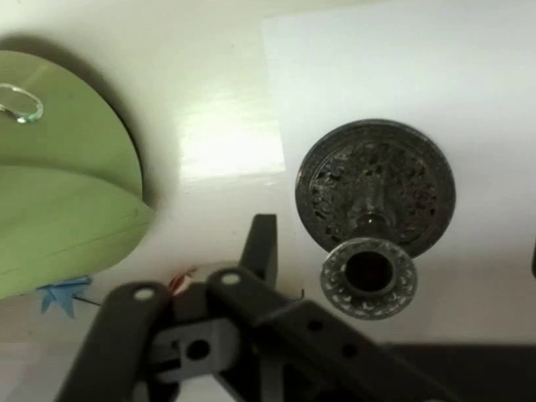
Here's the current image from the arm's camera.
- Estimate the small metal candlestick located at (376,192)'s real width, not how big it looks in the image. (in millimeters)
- 92 millimeters
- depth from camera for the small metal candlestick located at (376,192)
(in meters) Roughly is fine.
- 0.27 meters
